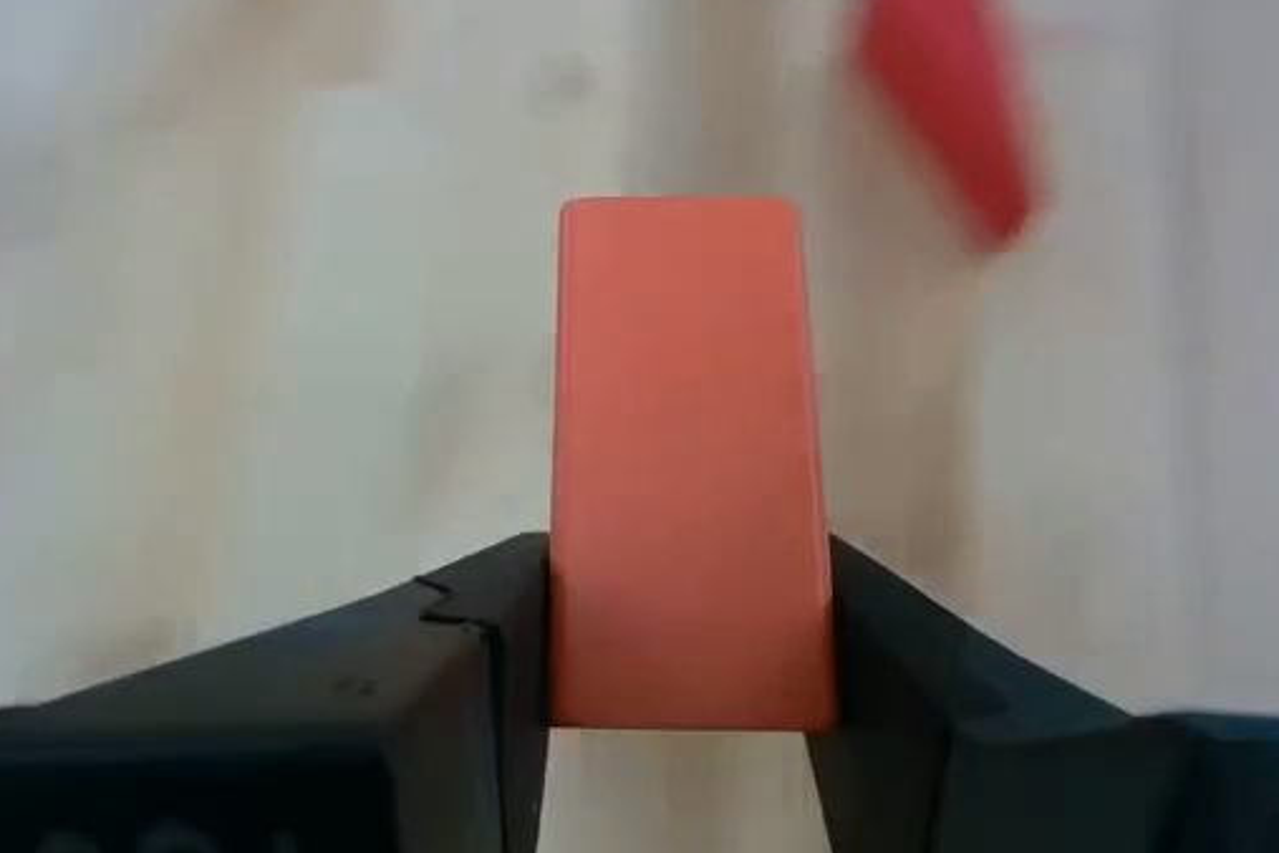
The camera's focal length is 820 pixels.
I'm curious how long the orange block @ (x=689, y=528) is.
[a] 126 millimetres
[b] 31 millimetres
[c] 63 millimetres
[c] 63 millimetres
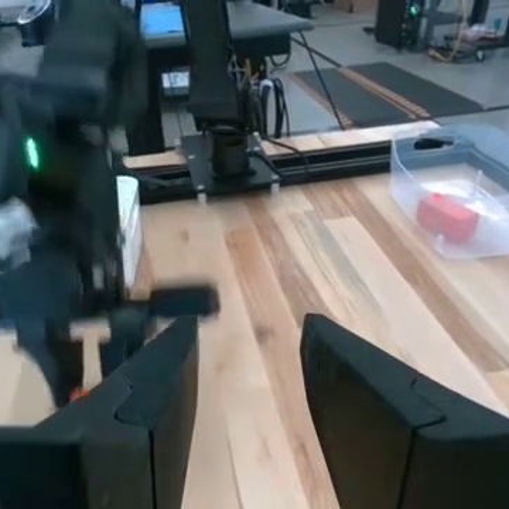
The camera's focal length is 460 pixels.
I'm curious how long the red block @ (x=446, y=218) is.
[a] 106 millimetres
[b] 69 millimetres
[b] 69 millimetres
